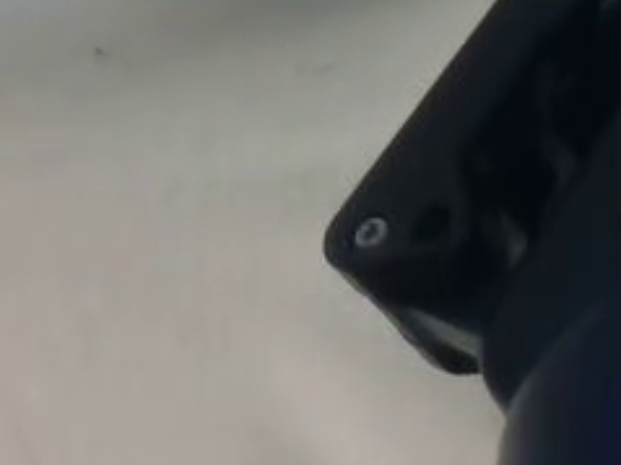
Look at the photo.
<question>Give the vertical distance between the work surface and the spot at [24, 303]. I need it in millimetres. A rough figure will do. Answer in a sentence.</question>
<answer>Its height is 0 mm.</answer>
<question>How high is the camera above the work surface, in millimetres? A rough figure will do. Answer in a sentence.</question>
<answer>It's 448 mm up.</answer>
